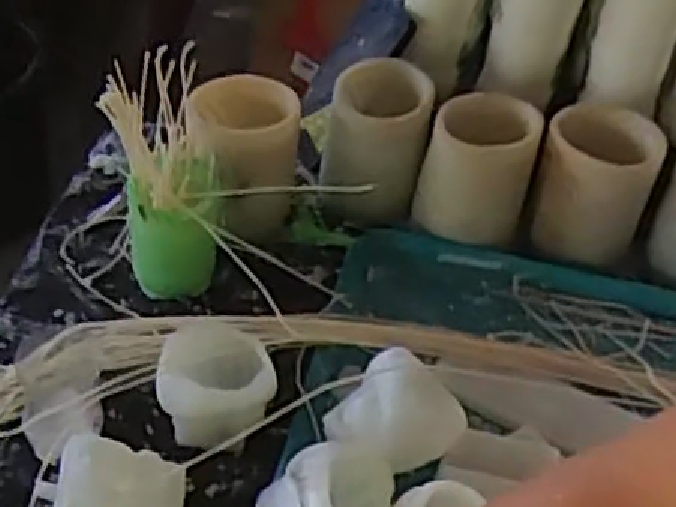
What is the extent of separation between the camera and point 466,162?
78.0 centimetres

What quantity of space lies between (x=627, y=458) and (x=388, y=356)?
0.283 meters

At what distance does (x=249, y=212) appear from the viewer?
813 millimetres

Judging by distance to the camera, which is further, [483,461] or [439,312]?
[439,312]

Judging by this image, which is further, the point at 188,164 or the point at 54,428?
the point at 188,164

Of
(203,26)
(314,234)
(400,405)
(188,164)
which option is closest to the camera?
(400,405)

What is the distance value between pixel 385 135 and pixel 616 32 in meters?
0.205

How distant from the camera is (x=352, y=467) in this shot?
614 mm

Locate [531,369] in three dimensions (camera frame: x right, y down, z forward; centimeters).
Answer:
(13.7, 8.3, 72.0)

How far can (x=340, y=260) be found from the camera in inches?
32.87

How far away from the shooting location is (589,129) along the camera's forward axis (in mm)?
778

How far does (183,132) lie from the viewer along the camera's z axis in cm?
74.5

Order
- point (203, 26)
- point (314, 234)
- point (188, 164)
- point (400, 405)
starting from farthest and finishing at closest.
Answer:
point (203, 26) > point (314, 234) > point (188, 164) > point (400, 405)

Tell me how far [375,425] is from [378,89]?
1.024ft

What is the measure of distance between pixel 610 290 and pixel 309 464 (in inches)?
13.52

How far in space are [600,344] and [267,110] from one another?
0.323 meters

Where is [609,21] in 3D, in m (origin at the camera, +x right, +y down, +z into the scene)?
(0.216, -0.186, 0.820)

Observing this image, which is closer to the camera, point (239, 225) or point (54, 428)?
point (54, 428)

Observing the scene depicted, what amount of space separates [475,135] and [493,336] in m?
0.154

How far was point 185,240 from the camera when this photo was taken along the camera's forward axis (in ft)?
2.416

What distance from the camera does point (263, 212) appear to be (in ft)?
2.686

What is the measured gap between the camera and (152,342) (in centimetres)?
69.7

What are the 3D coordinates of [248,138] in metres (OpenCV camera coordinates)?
(-0.070, -0.090, 0.765)
